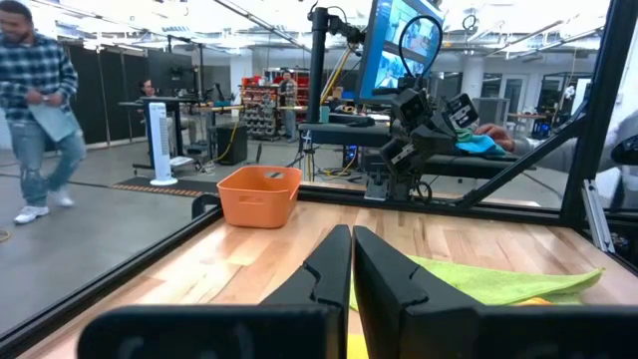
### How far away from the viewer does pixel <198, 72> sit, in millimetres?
4243 mm

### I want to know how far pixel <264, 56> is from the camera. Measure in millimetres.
4438 mm

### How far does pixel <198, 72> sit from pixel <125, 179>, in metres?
1.801 m

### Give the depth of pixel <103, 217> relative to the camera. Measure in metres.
2.408 m

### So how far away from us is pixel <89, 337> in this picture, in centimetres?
3.5 cm

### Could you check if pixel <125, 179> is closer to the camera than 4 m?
yes

